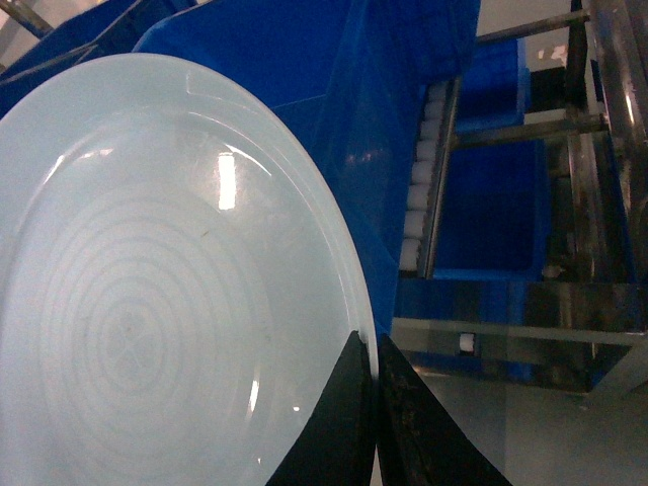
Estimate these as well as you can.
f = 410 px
What depth does the camera see the spot at pixel (208, 423) at, in mm?
118 mm
For my depth test, please say which of the tray seen at (153, 294) and the spot at pixel (343, 93) is the farther object.
The spot at pixel (343, 93)
What's the depth of the spot at pixel (311, 249) in this frame, in mm?
107 mm
How far from the camera would you say the spot at pixel (346, 383) is, in mm?
78 mm
Check which of the spot at pixel (168, 344) and the spot at pixel (54, 276) is farther from the camera.
The spot at pixel (54, 276)
i need the depth for the spot at pixel (274, 177)
I need it in mm.
112 mm
